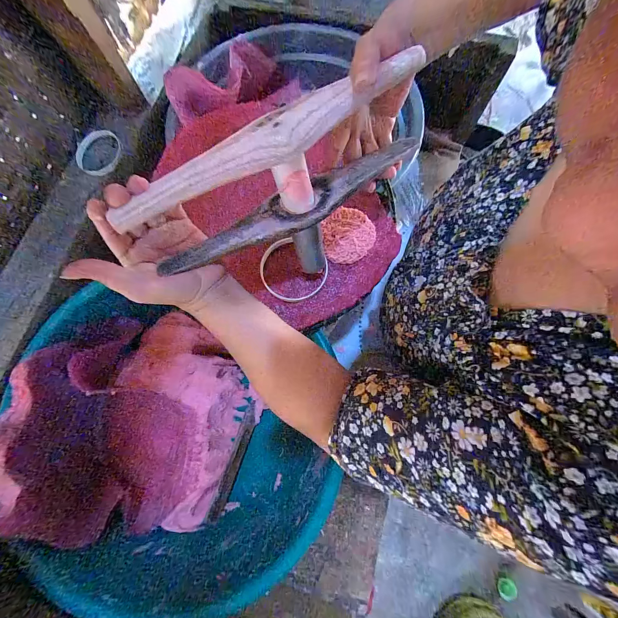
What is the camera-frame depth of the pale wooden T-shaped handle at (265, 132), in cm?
25.1
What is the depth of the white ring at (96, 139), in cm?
53.0
